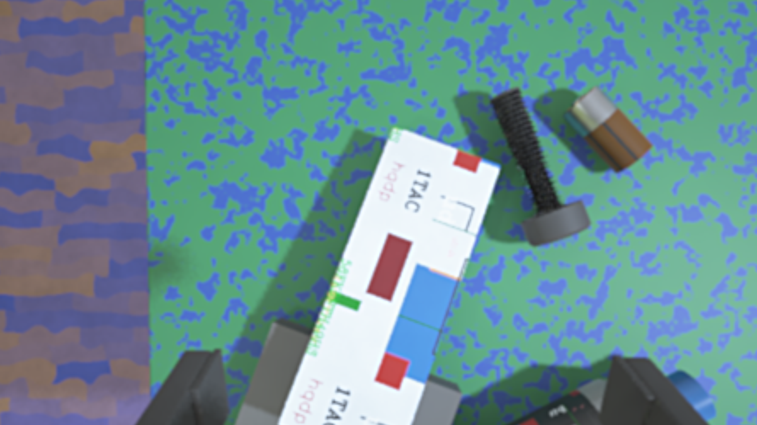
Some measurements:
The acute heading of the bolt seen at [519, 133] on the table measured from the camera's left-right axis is 69°.
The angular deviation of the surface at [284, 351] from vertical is 90°.
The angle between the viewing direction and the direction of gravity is 5°.
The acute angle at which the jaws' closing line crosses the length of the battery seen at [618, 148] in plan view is 46°.
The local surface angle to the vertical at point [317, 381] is 81°.
